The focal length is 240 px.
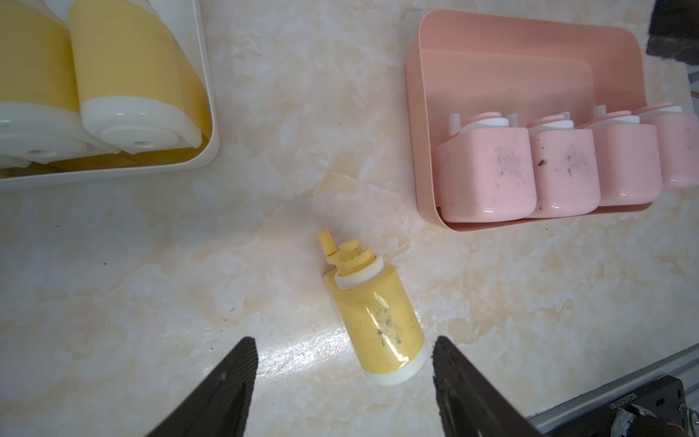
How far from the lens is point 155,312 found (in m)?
0.19

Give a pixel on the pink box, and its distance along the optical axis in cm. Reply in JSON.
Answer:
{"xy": [492, 57], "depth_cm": 27.1}

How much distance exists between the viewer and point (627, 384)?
0.29m

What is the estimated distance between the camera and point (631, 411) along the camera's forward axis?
0.28 meters

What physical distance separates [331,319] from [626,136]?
28.7 centimetres

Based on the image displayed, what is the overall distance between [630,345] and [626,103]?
0.27 m

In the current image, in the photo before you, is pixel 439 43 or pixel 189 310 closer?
pixel 189 310

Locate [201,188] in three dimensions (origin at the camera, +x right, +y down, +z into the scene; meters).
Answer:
(-0.121, -0.019, 0.204)

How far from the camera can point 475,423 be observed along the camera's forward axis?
0.07 meters

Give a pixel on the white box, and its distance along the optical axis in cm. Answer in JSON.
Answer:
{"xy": [209, 113], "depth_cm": 18.0}

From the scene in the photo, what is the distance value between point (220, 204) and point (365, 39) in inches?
7.89

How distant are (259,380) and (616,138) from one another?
13.96 inches

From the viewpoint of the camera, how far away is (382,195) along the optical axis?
0.782 ft

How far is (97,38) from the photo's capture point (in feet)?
0.39

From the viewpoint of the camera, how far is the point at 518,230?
0.889 feet

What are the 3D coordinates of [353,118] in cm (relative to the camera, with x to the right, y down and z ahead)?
(0.7, -8.5, 23.5)

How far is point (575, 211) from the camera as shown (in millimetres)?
188

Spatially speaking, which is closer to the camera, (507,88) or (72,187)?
(72,187)

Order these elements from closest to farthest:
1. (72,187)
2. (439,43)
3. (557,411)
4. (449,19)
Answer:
(72,187) < (449,19) < (439,43) < (557,411)
